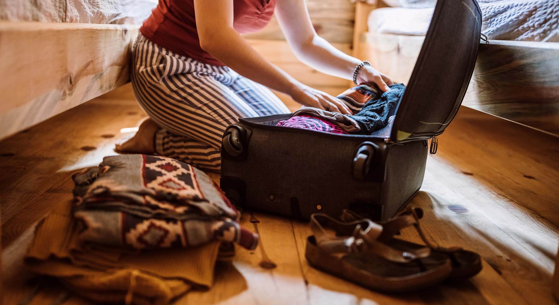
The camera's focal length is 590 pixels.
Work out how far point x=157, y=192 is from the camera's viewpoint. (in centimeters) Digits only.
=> 99.9
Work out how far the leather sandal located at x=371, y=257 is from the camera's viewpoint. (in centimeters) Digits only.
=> 103.9
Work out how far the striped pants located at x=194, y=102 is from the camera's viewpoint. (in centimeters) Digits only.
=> 148.4
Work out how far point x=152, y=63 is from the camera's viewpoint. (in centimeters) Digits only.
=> 151.6
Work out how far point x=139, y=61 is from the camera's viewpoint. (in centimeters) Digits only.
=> 154.0
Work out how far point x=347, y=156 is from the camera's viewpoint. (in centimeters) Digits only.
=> 111.7
